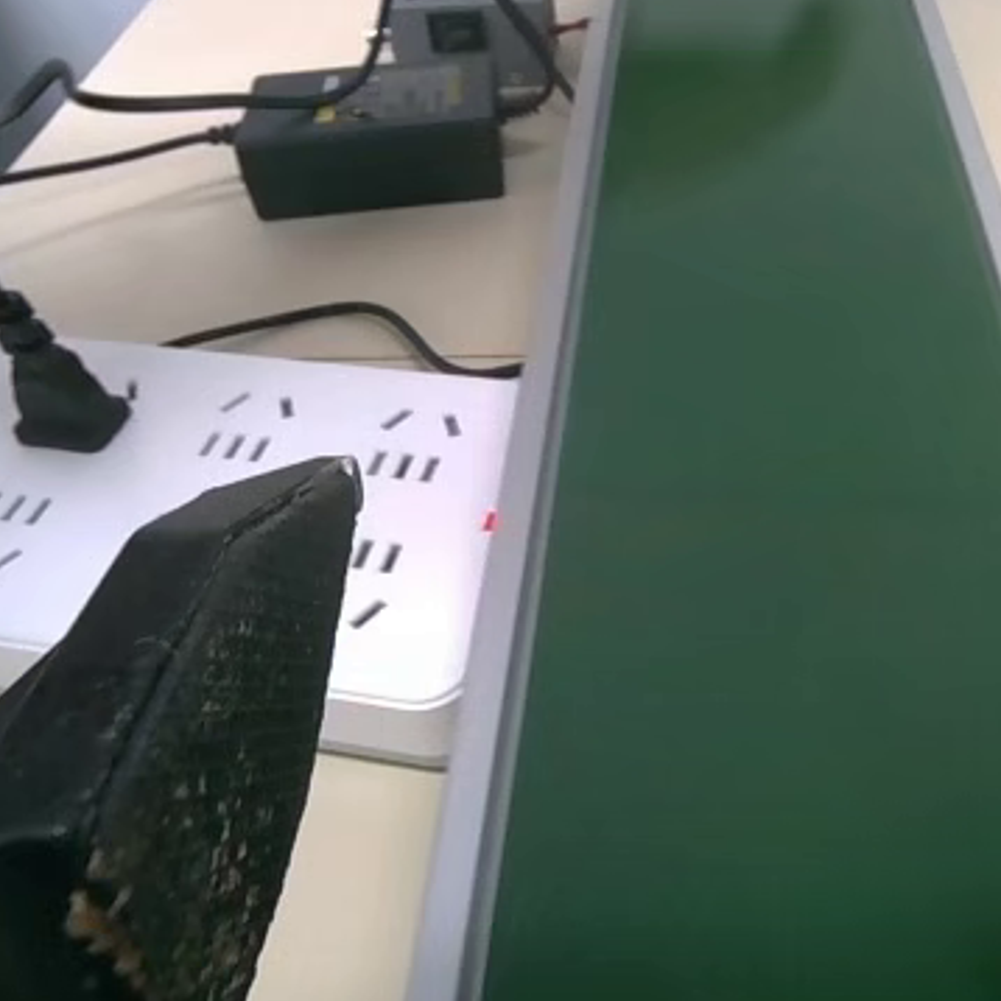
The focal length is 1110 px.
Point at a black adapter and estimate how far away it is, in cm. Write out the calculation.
Location: (415, 135)
Opposite edges: (236, 151), (500, 125)
Apparent size = sqrt((500 - 236)**2 + (151 - 125)**2) = 265 px
Actual size ~ 8.8 cm
Distance = focal length * actual size / apparent size = 1110 * 8.8 / 265 = 36.9 cm
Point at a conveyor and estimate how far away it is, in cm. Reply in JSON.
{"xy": [820, 775], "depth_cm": 14.1}
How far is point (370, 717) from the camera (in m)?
0.210
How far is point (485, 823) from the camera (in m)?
0.139
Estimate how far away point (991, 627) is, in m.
0.156
